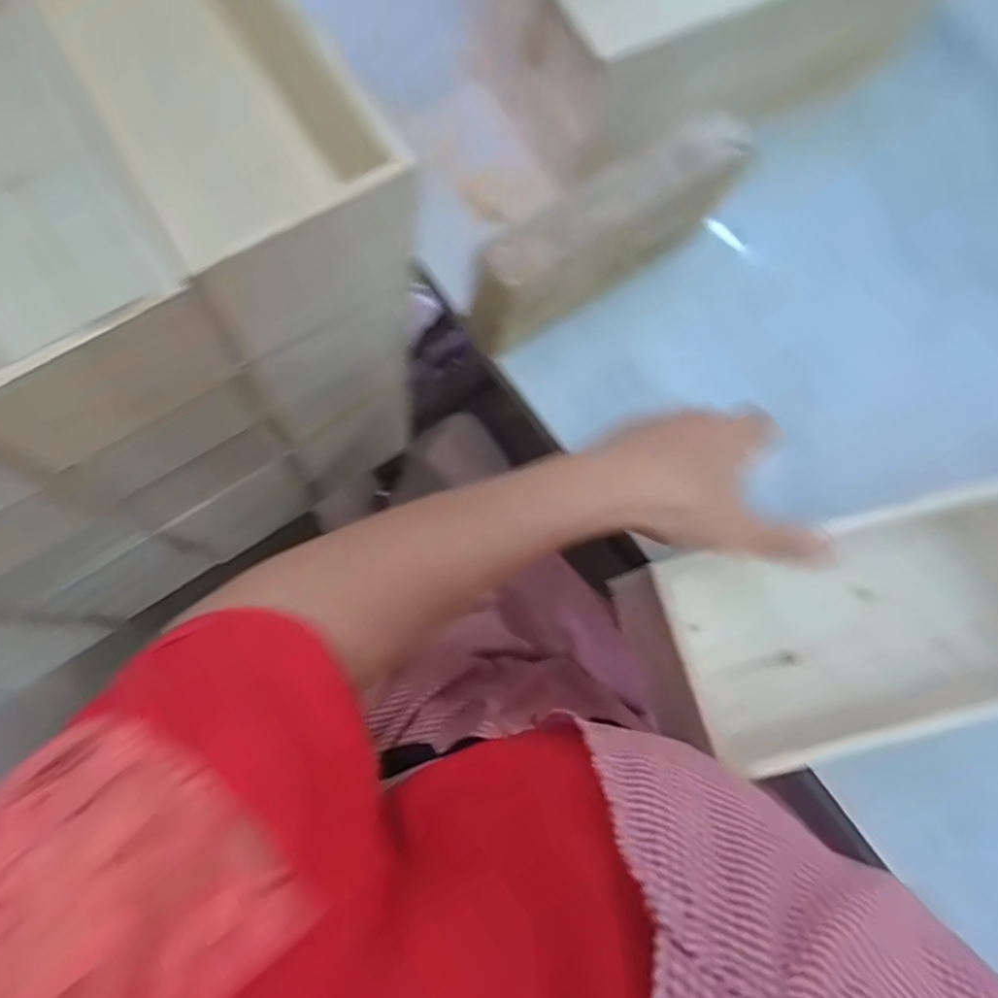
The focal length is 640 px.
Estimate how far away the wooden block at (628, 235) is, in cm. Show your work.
Opposite edges: (466, 318), (753, 138)
Actual span ≈ 24.9 cm
Apparent span = √((753 - 466)² + (318 - 138)²) = 339 px
Depth = focal length · actual span / apparent span = 640 · 24.9 / 339 = 47.0 cm
